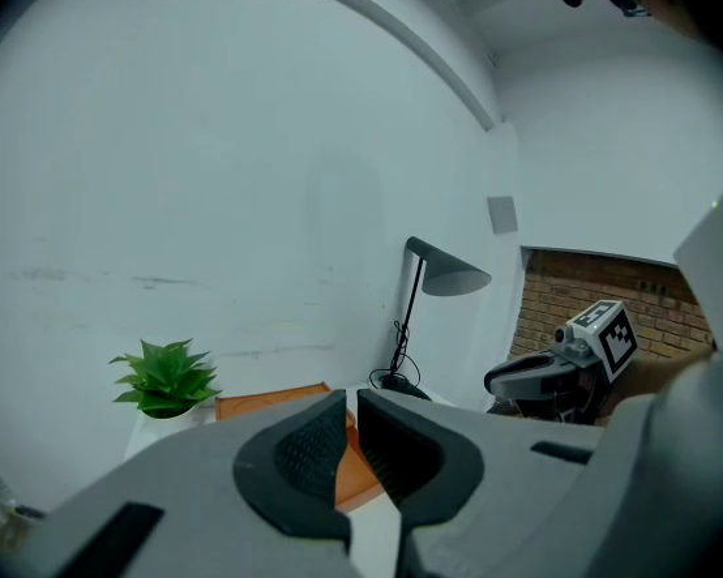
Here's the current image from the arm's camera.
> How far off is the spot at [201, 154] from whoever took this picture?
Approx. 10.8 inches.
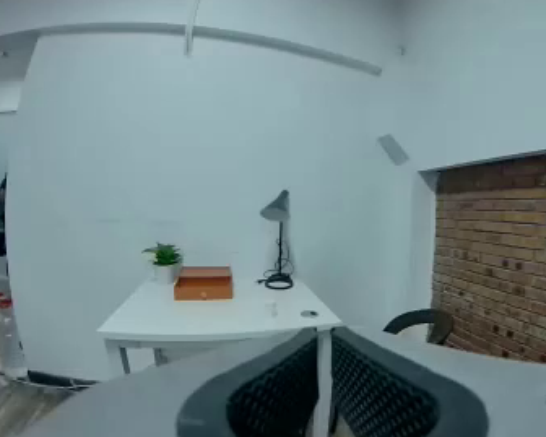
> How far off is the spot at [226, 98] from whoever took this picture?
Approx. 51.6 inches.
